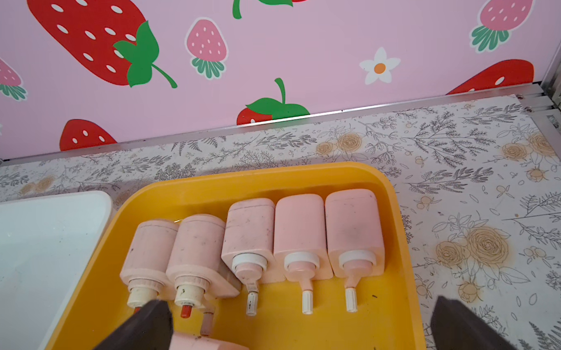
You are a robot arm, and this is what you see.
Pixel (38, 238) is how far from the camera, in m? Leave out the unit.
0.498
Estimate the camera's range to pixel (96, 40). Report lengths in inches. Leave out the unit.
18.4
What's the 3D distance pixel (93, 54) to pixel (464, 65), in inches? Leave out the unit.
24.4
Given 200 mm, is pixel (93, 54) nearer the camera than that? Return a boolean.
False
